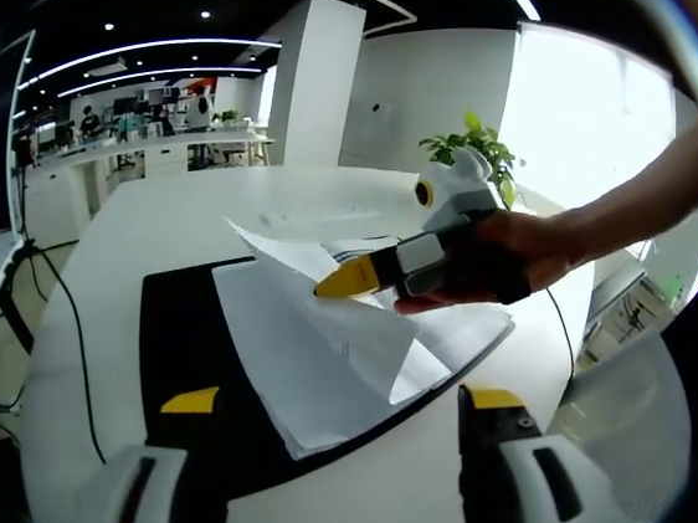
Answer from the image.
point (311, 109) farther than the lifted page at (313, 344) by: 2.3 meters.
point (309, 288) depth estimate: 0.2 meters.
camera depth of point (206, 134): 2.3 meters.
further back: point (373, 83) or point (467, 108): Point (373, 83).
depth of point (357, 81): 3.2 meters.
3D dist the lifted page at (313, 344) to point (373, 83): 3.8 meters.
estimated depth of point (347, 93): 2.6 meters.
